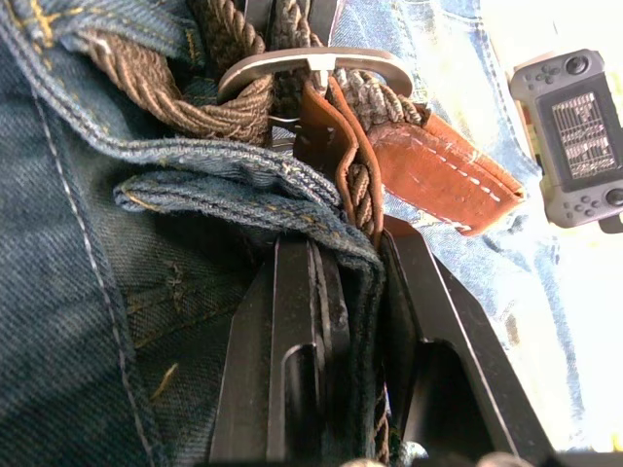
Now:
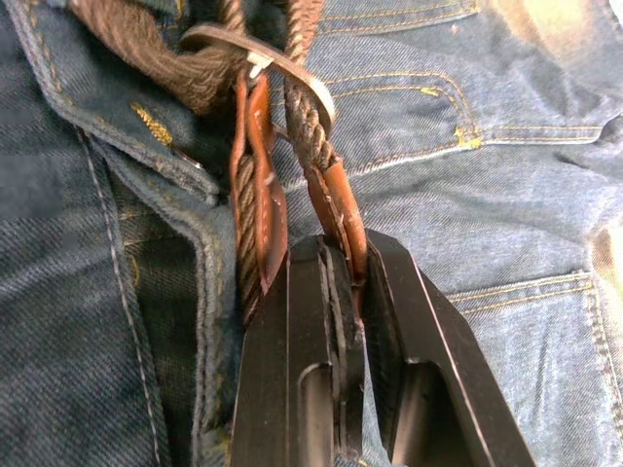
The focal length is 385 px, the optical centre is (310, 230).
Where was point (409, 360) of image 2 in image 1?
on the gripper
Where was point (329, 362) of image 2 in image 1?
on the gripper
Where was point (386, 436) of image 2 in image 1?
on the gripper
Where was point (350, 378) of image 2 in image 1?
on the gripper
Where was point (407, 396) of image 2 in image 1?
on the gripper
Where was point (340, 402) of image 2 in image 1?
on the gripper
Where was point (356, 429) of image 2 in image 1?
on the gripper
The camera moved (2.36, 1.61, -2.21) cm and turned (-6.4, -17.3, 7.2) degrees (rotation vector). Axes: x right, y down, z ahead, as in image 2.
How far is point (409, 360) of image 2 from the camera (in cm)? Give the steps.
Match in image 1: it moves with the camera, so can't triangulate
Depth by eye ≈ 5.8 cm
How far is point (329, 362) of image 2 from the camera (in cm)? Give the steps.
Match in image 1: it moves with the camera, so can't triangulate
Depth by eye ≈ 5.8 cm
